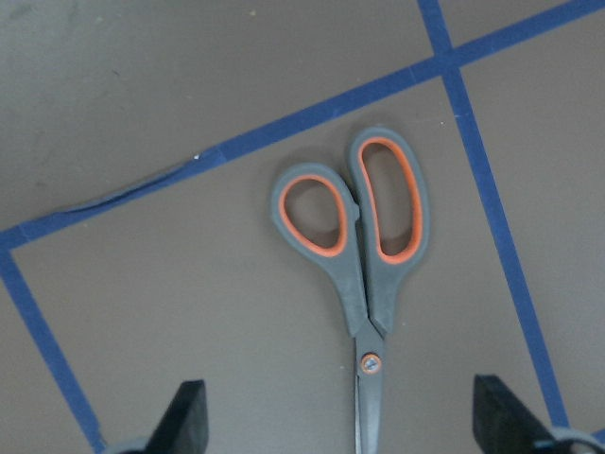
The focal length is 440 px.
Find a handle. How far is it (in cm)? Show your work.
Position in the image: (385, 270)
Edges: (364, 233), (429, 224)
Apparent size = sqrt((429 - 364)**2 + (233 - 224)**2) = 66 px
Actual size ~ 3.5 cm
Depth = focal length * actual size / apparent size = 440 * 3.5 / 66 = 23.3 cm
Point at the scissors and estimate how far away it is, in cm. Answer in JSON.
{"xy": [366, 286], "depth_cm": 22.5}
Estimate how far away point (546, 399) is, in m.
0.25
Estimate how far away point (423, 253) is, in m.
0.23
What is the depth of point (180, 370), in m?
0.23
